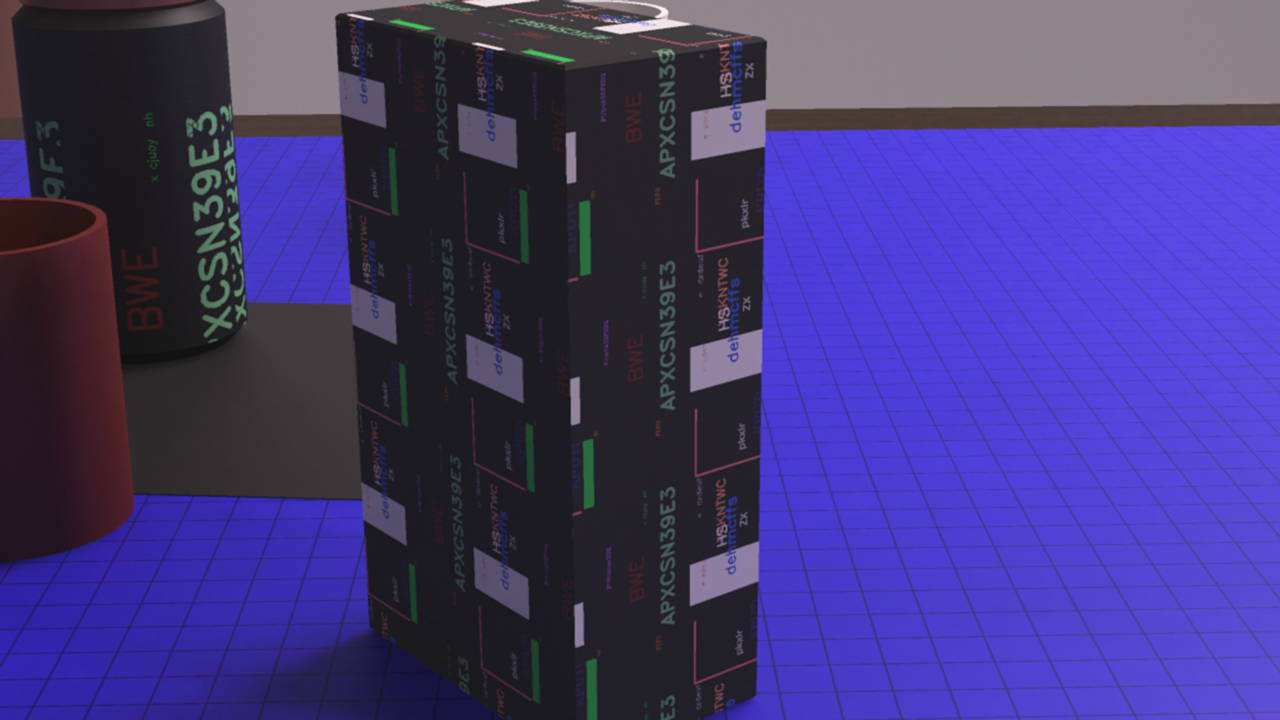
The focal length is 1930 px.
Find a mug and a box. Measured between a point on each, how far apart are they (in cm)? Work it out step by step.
Mug: at (59, 381), depth ≈ 56.2 cm
Box: at (559, 349), depth ≈ 42.6 cm
Offset in the image plane ≈ 15.2 cm
Depth offset = 56.2 - 42.6 = 13.6 cm
Distance = √(offset in the image plane² + depth offset²) = √(15.2² + 13.6²) = 20.4 cm
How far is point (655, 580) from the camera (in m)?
0.457
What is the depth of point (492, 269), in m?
0.441
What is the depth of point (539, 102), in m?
0.413
